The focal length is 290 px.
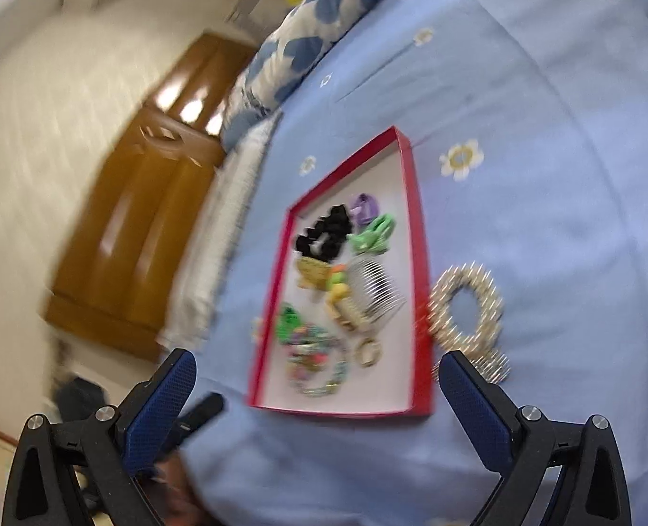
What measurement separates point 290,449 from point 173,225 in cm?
97.7

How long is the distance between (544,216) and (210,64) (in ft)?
5.526

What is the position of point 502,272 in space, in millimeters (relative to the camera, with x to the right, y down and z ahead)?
(115, 6, 162)

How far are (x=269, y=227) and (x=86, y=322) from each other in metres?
0.814

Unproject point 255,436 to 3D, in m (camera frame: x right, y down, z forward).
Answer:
(-0.082, 0.211, 0.304)

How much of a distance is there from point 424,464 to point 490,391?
0.108m

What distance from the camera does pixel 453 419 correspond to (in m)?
0.146

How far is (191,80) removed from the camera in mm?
1155

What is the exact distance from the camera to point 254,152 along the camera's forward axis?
0.805m

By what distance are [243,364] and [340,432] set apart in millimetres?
233

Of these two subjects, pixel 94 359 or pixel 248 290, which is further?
pixel 94 359

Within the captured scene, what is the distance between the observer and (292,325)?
1.032 feet

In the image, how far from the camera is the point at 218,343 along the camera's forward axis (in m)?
0.519

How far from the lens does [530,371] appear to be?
0.122 meters

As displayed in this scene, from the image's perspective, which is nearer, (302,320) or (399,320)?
(399,320)

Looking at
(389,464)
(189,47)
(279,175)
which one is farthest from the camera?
(189,47)

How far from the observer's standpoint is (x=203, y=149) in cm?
112.1

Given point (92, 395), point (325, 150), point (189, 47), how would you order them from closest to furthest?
point (92, 395), point (325, 150), point (189, 47)

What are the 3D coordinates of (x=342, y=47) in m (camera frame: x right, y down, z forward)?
(0.057, -0.592, 0.642)

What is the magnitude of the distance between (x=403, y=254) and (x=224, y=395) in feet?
1.135

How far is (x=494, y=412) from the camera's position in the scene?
6.6 cm

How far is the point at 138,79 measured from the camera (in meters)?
1.027

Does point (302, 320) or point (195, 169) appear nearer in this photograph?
point (302, 320)
